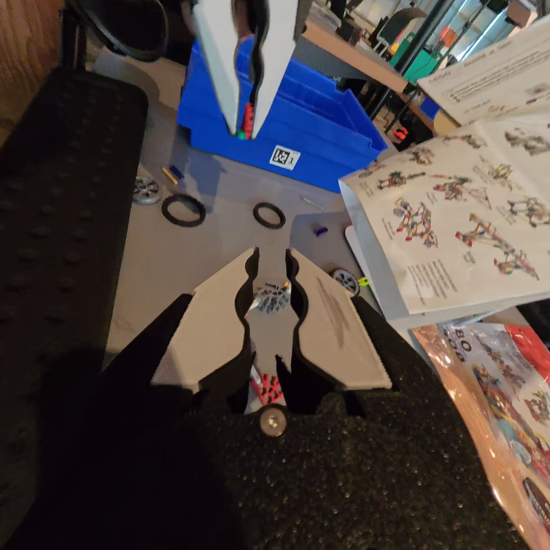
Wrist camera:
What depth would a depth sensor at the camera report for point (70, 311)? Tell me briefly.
About 0.149 metres from the camera.
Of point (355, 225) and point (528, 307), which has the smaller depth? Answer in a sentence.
Point (355, 225) is in front.
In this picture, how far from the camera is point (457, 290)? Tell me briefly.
0.153 metres.
